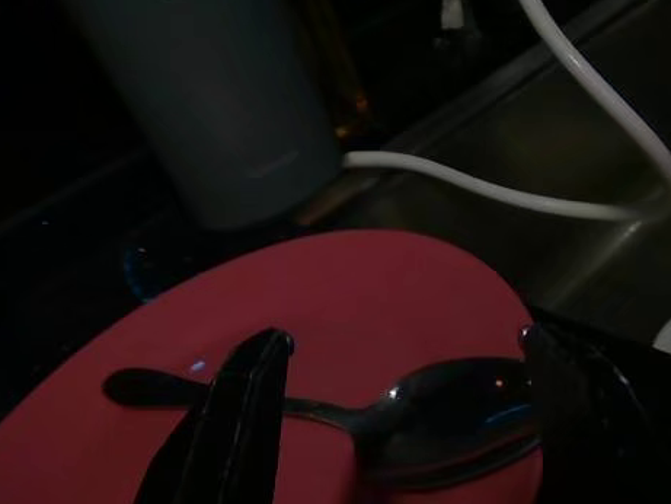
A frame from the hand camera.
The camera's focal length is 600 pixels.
### Work out how far the point at (x=492, y=91) is from the camera's viewpoint. Answer in inches.
about 18.4 inches

### How far away does the point at (x=261, y=193) sit from the point where this was shot? Answer in inches.
about 14.3 inches

### Which has more distance from the camera: the point at (x=334, y=214) or the point at (x=169, y=0)?
the point at (x=334, y=214)

